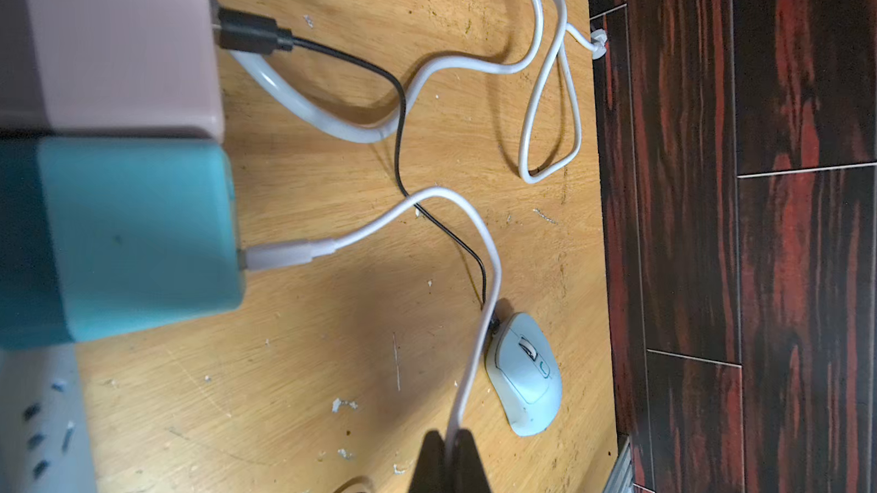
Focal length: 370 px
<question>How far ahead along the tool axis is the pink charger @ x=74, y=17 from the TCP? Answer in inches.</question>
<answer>1.0 inches</answer>
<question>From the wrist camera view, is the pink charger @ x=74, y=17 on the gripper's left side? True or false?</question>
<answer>true</answer>
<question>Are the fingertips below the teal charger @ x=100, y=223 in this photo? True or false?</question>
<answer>true</answer>
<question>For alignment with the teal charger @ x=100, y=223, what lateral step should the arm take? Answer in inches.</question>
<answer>left by 2.8 inches</answer>
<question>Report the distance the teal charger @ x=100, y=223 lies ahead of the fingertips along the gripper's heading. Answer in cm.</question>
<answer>0.8 centimetres</answer>
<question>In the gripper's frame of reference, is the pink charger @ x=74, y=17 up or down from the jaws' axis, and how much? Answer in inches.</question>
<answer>up by 3.6 inches</answer>
